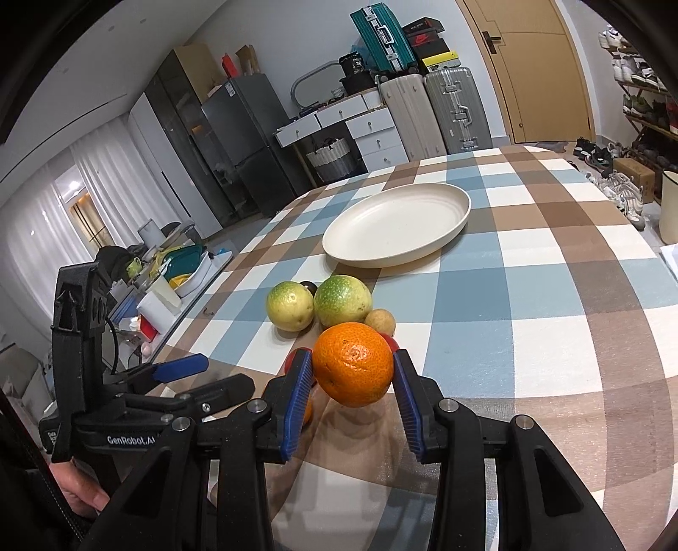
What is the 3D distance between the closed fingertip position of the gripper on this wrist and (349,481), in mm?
81

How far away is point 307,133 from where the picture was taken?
5.716ft

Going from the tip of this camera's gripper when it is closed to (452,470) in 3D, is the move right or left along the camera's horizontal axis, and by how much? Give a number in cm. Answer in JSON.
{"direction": "right", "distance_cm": 2.5}

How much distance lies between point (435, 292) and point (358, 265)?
0.290 ft

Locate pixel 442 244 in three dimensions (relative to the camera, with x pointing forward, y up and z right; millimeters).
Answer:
(246, 49, 90)

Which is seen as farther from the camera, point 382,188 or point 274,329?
point 382,188

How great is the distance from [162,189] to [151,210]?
32.9cm

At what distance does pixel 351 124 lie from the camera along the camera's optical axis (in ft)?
5.347

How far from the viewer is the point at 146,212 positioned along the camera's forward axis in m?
2.469

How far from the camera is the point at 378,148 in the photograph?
172.9 centimetres

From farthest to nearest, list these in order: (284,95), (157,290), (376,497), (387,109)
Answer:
(284,95)
(387,109)
(157,290)
(376,497)

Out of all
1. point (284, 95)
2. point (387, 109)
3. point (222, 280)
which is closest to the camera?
point (222, 280)

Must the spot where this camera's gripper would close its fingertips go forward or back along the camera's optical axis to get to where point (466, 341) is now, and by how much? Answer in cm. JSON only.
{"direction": "forward", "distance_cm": 4.7}

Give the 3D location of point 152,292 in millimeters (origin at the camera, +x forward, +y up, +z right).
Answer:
(621, 4, -603)

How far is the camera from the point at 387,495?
117 mm

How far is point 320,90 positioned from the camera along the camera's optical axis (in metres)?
1.796

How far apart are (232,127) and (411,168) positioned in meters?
2.131

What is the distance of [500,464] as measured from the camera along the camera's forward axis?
62 mm

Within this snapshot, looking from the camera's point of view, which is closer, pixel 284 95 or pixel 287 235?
pixel 287 235

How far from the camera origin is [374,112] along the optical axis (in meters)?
1.519

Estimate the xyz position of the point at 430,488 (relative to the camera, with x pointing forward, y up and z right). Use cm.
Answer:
(11.1, -11.0, 4.4)

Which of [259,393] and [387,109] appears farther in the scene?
[387,109]

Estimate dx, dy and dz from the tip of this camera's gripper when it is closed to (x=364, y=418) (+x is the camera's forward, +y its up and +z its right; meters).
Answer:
(0.035, -0.049, 0.008)

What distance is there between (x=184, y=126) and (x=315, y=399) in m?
3.144

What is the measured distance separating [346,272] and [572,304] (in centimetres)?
24.1

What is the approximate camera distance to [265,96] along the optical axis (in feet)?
5.887

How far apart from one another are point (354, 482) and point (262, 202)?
2.606 meters
